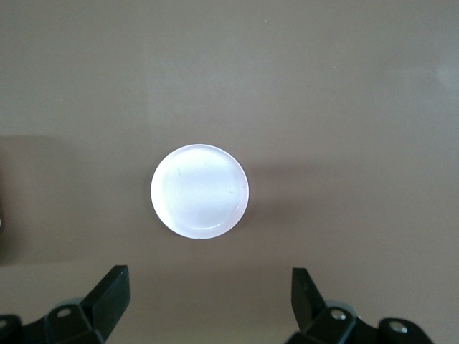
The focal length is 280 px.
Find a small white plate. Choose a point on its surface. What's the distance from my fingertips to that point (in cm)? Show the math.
Where the fingertips would meet: at (212, 274), depth: about 16.4 cm
Small white plate: at (199, 184), depth: about 54.0 cm
Forward = object depth - fingertip depth = 54.0 - 16.4 = 37.6 cm
Right of the fingertips: about -5.0 cm
Down from the fingertips: about -3.8 cm
Total distance = sqrt(forward^2 + right^2 + down^2) = sqrt(37.6^2 + (-5.0)^2 + (-3.8)^2) = 38.1 cm
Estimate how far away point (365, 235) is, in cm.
56.8
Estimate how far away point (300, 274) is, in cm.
14.0
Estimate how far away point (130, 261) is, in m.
0.568
